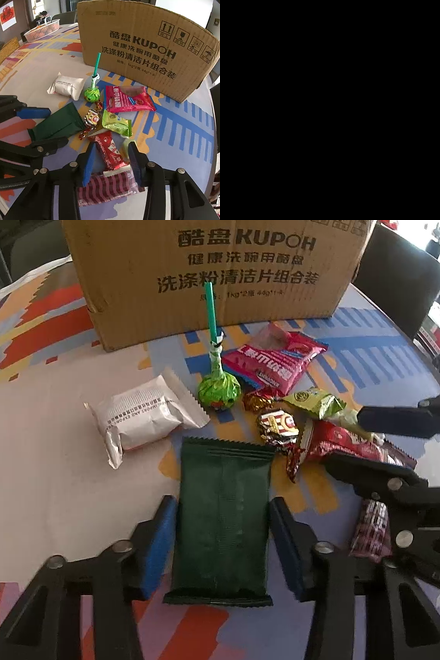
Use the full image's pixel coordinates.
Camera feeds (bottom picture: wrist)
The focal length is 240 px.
**Can you tell me whether the pink packet @ column 276, row 361 or pixel column 71, row 490 is closer to the camera? Format: JSON**
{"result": "pixel column 71, row 490"}

**What's the camera depth reading for the green lollipop @ column 218, row 389 in metres? Format: JSON**
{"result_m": 0.136}

**Please verify whether the lens is less than 0.07 m from the dark green packet @ column 221, row 519. Format: JSON**
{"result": false}

**Of the white packet @ column 141, row 420 and pixel column 280, row 394, which sits deeper in the scene? Format: JSON**
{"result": "pixel column 280, row 394"}

